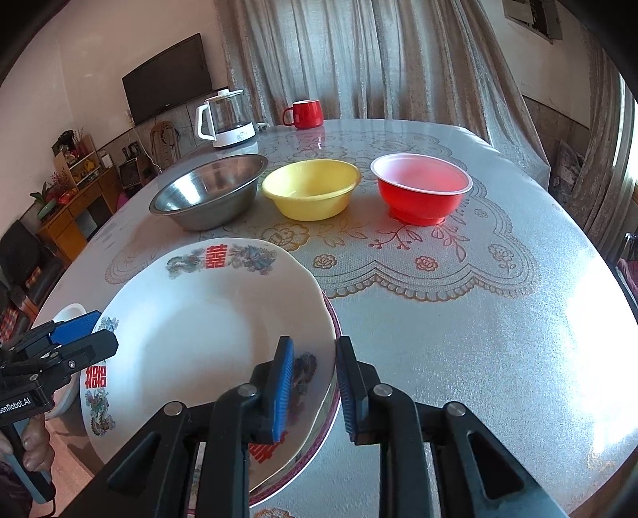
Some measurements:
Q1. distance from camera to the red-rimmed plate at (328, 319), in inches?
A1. 5.3 in

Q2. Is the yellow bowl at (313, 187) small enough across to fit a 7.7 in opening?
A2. yes

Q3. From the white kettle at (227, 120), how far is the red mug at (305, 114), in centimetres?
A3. 22.5 cm

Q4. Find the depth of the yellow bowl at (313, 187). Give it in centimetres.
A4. 31.2 cm

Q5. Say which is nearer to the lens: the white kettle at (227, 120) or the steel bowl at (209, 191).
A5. the steel bowl

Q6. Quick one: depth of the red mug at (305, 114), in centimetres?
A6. 59.6 cm

